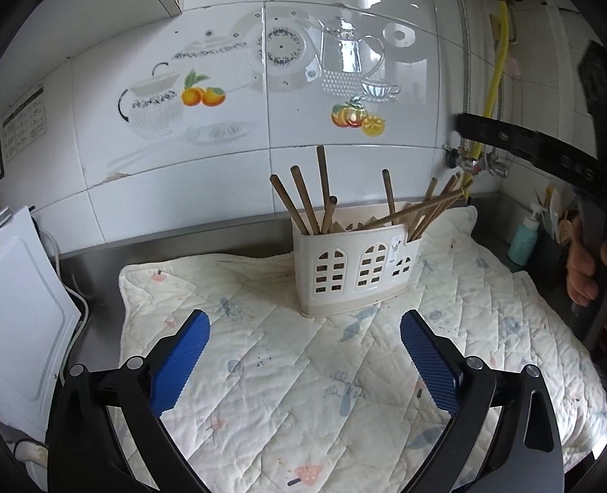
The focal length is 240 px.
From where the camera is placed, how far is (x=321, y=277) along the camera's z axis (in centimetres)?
31.4

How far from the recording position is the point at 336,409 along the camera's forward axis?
0.741ft

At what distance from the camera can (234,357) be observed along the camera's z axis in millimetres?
287

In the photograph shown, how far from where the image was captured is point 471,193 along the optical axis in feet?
1.603

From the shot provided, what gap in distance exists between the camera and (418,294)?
1.233ft

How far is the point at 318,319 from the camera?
0.344 meters

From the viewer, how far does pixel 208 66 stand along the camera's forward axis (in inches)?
9.80

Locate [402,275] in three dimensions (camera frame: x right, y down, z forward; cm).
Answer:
(16.0, 4.8, 36.5)

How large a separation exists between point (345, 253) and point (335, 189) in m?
0.152

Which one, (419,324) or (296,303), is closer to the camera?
(419,324)

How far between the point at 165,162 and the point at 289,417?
1.254 feet

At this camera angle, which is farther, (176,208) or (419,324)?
(176,208)

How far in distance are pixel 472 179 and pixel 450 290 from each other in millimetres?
301

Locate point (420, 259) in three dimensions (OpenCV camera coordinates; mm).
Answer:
(243, 27, 460)

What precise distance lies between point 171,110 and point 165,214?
0.556ft

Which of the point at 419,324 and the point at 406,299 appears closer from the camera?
the point at 419,324

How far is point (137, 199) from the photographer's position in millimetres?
319

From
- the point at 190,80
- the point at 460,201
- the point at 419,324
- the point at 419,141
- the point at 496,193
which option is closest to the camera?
the point at 419,324

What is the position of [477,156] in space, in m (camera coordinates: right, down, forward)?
(0.402, -0.208, 0.418)

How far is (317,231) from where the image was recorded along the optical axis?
0.908 ft

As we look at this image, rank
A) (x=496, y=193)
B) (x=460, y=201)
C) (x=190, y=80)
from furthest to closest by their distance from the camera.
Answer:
(x=496, y=193) > (x=460, y=201) > (x=190, y=80)

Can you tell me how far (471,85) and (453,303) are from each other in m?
0.469

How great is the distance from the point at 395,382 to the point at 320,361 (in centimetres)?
10.1
